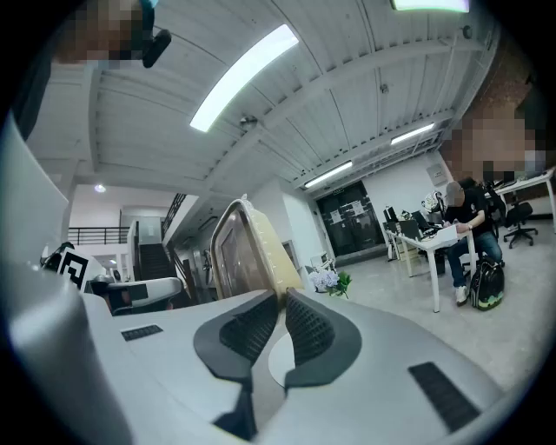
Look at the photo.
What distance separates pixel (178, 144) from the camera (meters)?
~1.65 meters.
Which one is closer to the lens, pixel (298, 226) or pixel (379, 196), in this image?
Pixel (298, 226).
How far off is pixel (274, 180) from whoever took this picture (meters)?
~3.41 meters.
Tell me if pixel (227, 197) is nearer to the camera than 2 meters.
No.
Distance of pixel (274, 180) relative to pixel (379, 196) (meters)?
~4.09 meters.
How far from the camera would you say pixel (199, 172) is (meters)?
~2.45 meters.
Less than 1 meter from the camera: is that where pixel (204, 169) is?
No.
